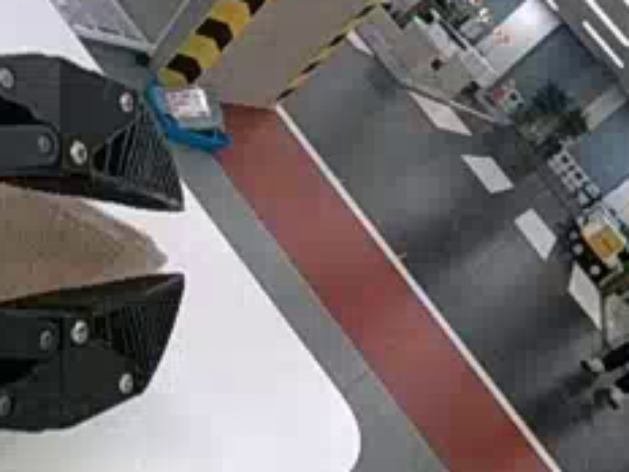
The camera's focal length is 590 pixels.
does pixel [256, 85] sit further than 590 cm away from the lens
no
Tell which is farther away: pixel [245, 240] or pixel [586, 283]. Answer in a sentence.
Pixel [586, 283] sits farther back.
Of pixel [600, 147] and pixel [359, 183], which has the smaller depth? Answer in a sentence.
Pixel [359, 183] is the nearer one.
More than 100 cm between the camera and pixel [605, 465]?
yes
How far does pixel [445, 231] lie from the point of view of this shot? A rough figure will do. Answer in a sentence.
The depth is 409 cm.
